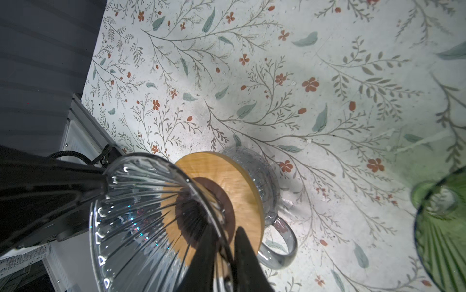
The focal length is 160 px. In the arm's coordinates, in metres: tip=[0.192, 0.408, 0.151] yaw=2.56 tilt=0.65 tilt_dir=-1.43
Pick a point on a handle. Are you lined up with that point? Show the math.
Handle: pixel (269, 260)
Spot straight below the gripper: (242, 214)
Error right in the picture ≈ 0.002 m
Error up in the picture ≈ -0.088 m
Picture right, in the arm's axes = (cos(yaw), sin(yaw)) = (cos(2.56), sin(2.56)) = (-0.836, 0.549)
Picture up, in the arm's axes = (-sin(yaw), cos(yaw)) = (-0.549, -0.836)
Move = error right · picture right + error up · picture up = 0.002 · (-0.836, 0.549) + (-0.088) · (-0.549, -0.836) = (0.047, 0.075) m
New position = tip + move = (0.192, 0.408) + (0.047, 0.075) = (0.239, 0.483) m
Length of the move = √(0.047² + 0.075²) = 0.089 m
Lined up (within 0.02 m)? 0.089 ≥ 0.02, so no
